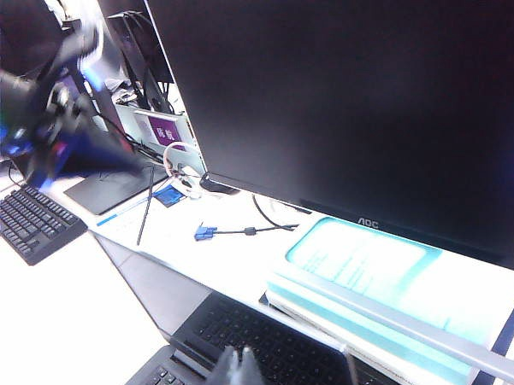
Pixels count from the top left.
The remaining forward travel before the fingers are even with the black AOC monitor at (359, 112) is 26.8 cm.
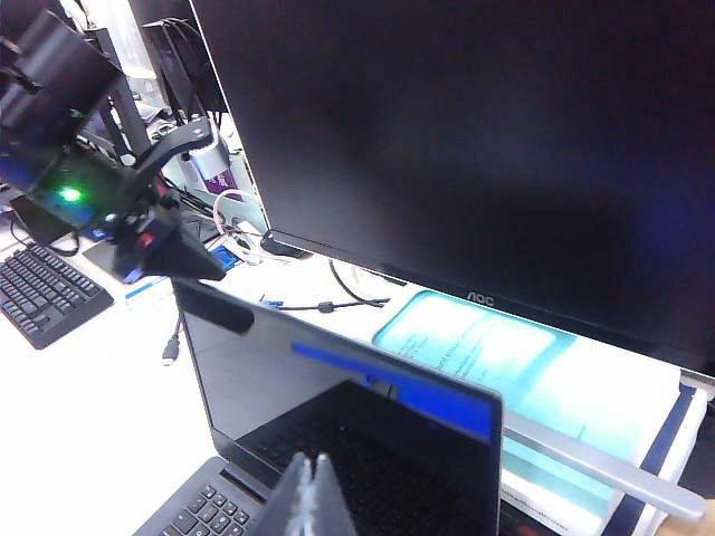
The remaining forward travel before the fingers are even with the teal book at (480, 347) is 31.2 cm.
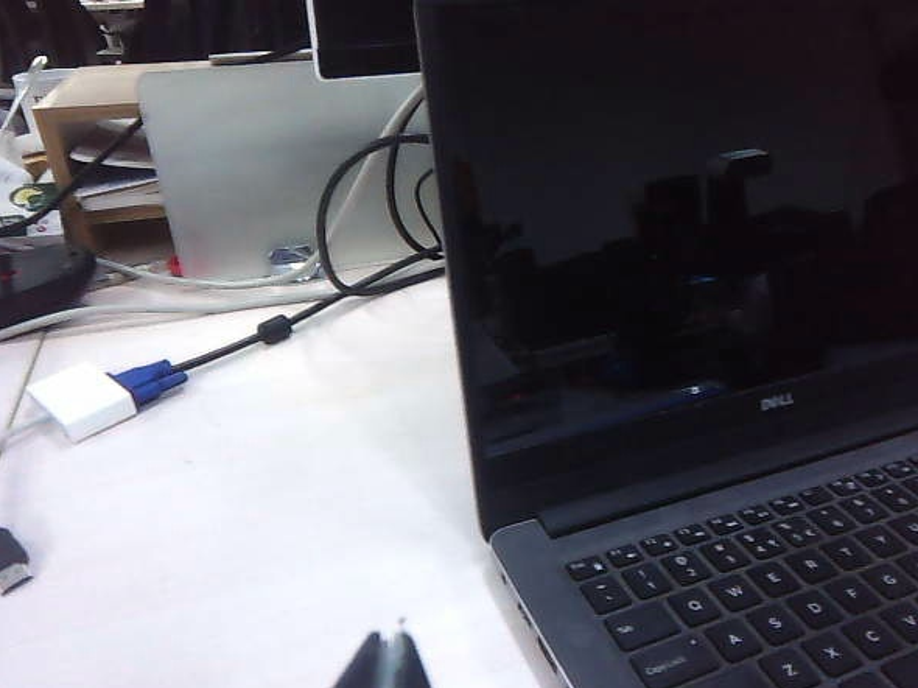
The remaining forward travel before the fingers are even with the keyboard at (772, 592) is 13.7 cm.
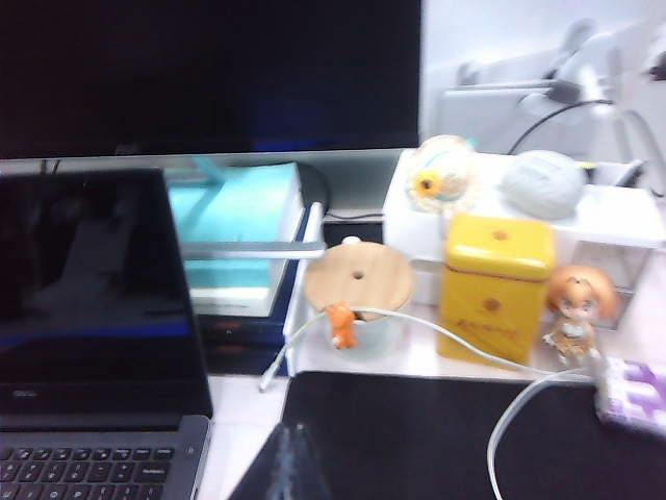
The remaining forward travel before the fingers are even with the small figurine at (579, 301) is 25.9 cm.
